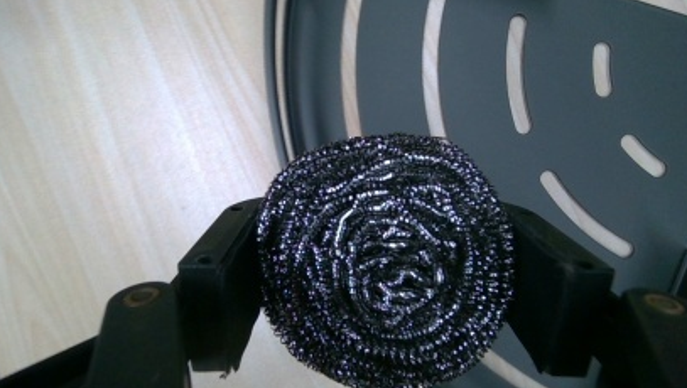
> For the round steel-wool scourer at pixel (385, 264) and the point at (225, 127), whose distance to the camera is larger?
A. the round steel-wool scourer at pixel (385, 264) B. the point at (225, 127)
B. the point at (225, 127)
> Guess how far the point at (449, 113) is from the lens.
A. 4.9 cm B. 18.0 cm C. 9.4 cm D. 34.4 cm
B. 18.0 cm
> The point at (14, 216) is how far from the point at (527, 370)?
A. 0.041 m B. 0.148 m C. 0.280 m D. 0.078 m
C. 0.280 m
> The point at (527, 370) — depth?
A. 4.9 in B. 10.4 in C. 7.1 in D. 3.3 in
C. 7.1 in
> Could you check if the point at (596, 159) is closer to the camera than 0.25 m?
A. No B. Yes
B. Yes
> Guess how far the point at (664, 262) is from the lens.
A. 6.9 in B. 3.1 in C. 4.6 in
A. 6.9 in
